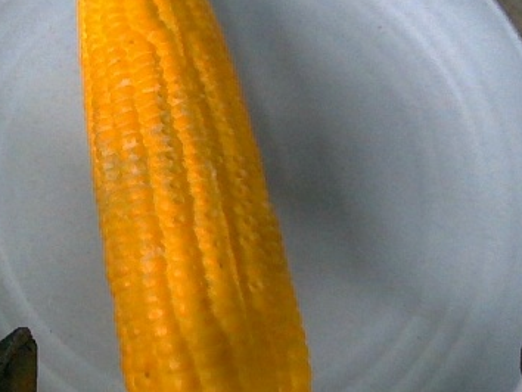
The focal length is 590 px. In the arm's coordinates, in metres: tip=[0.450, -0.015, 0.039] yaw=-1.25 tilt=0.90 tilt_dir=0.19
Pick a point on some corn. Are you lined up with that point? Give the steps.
Corn: pixel (207, 317)
Where the gripper would land if lowered vertically: (228, 368)
Error right in the image ~ -0.005 m
Error up in the image ~ 0.012 m
Image right, in the arm's axes = (cos(yaw), sin(yaw)) = (cos(-1.25), sin(-1.25)) = (0.315, -0.949)
Image up, in the arm's axes = (-sin(yaw), cos(yaw)) = (0.949, 0.315)
Move = error right * image right + error up * image up = -0.005 * (0.315, -0.949) + 0.012 * (0.949, 0.315) = (0.010, 0.009) m
Target = tip + move = (0.450, -0.015) + (0.010, 0.009) = (0.460, -0.006) m
Length of the move = sqrt(0.010**2 + 0.009**2) = 0.013 m
Lined up (within 0.02 m)? 0.013 < 0.02, so yes
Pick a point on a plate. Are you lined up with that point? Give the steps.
Plate: pixel (407, 130)
Where the gripper would land if lowered vertically: (228, 368)
Error right in the image ~ 0.071 m
Error up in the image ~ 0.089 m
Image right, in the arm's axes = (cos(yaw), sin(yaw)) = (cos(-1.25), sin(-1.25)) = (0.315, -0.949)
Image up, in the arm's axes = (-sin(yaw), cos(yaw)) = (0.949, 0.315)
Move = error right * image right + error up * image up = 0.071 * (0.315, -0.949) + 0.089 * (0.949, 0.315) = (0.107, -0.039) m
Target = tip + move = (0.450, -0.015) + (0.107, -0.039) = (0.557, -0.054) m
Length of the move = sqrt(0.107**2 + (-0.039)**2) = 0.114 m
Lined up (within 0.02 m)? 0.114 >= 0.02, so no
